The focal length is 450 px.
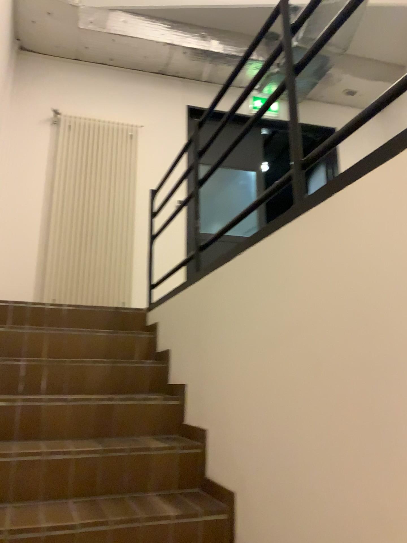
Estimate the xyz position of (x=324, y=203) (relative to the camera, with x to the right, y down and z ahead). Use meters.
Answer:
(0.34, -0.18, 1.28)

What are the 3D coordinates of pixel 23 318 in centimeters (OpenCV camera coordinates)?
(-111, 32, 280)

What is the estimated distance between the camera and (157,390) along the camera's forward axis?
7.84 feet

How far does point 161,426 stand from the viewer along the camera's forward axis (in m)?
2.17

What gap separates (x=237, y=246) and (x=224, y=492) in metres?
0.91

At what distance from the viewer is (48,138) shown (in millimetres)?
4438

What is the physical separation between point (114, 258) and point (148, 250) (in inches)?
44.0

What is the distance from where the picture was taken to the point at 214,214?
4.64 m

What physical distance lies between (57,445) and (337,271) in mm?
1289

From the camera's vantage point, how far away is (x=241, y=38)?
4.58 metres

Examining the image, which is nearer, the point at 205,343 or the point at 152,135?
the point at 205,343

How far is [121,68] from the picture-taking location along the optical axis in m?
4.89

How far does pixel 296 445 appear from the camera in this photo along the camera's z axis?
4.16 ft

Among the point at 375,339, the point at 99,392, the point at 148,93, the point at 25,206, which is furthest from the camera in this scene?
the point at 148,93

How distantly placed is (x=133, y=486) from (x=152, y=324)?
1196mm

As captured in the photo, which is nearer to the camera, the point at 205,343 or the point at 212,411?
the point at 212,411

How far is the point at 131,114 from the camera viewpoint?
4734mm

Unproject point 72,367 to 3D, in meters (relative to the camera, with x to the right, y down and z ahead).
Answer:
(-0.68, 0.53, 2.37)

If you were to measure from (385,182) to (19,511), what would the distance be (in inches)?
61.5

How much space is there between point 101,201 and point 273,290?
321 centimetres

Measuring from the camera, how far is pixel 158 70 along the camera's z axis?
4.98 meters

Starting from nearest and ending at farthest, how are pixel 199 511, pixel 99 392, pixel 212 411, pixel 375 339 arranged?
1. pixel 375 339
2. pixel 199 511
3. pixel 212 411
4. pixel 99 392

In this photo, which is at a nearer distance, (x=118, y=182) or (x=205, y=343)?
(x=205, y=343)
